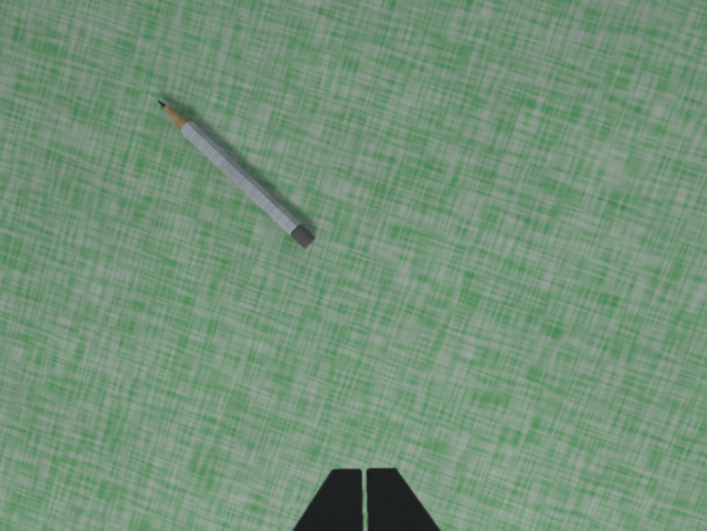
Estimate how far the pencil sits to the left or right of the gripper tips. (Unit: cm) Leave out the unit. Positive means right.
-7.2
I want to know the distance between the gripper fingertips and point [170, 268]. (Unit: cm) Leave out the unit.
26.2
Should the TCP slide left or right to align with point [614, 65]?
right
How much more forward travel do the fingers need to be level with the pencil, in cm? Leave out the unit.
22.3
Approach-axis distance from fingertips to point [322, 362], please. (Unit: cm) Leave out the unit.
22.0
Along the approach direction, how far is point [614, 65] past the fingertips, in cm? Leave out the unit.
22.2
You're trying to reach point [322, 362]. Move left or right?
left
